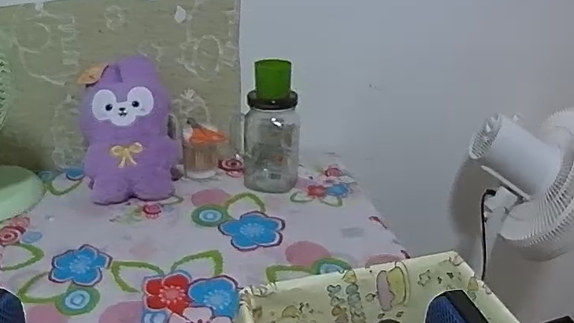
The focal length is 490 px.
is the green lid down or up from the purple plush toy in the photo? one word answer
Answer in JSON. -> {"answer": "up"}
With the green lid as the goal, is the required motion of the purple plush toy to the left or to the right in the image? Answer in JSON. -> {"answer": "right"}
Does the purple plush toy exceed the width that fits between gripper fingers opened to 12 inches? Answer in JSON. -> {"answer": false}
